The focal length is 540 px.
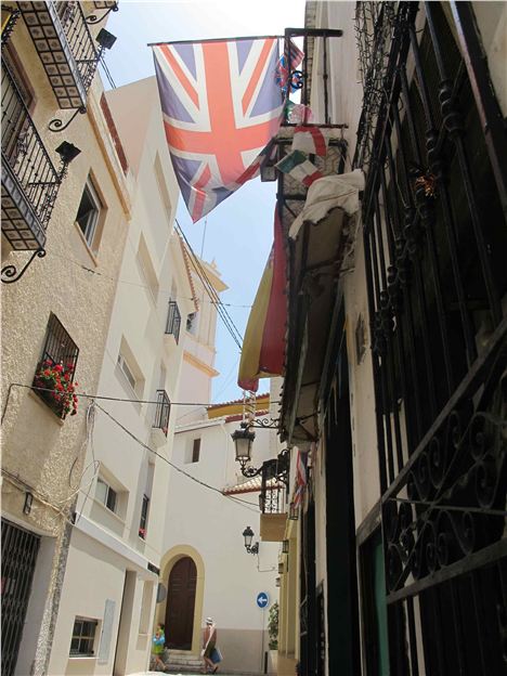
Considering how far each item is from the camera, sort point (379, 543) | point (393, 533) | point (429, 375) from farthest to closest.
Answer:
point (379, 543), point (393, 533), point (429, 375)

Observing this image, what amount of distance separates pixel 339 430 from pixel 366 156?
2.35 m

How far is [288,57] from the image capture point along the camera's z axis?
559 cm

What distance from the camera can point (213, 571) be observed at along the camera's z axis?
20250mm

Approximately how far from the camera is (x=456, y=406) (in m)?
1.33

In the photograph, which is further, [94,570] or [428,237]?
[94,570]

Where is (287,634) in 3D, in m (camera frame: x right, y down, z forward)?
(0.79, 6.84, 12.48)

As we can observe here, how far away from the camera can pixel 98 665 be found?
9750 millimetres

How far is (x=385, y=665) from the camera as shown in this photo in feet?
8.84

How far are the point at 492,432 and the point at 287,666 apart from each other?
11.9m

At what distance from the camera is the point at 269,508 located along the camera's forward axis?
49.8 feet

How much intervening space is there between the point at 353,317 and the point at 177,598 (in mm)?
19950

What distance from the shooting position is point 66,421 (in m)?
8.51

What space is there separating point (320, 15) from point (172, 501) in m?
19.3

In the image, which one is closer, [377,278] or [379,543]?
[377,278]

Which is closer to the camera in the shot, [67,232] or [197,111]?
[197,111]

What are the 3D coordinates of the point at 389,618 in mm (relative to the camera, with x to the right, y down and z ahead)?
(490, 1009, 1947)

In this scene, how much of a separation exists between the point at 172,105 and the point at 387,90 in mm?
4065

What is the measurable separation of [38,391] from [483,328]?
6571 millimetres

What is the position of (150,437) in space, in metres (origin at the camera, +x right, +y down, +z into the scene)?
(-2.58, 2.47, 13.48)

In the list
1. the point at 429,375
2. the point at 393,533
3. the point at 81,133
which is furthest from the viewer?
the point at 81,133

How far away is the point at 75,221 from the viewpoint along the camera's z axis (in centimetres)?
887

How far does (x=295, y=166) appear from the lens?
3717 millimetres
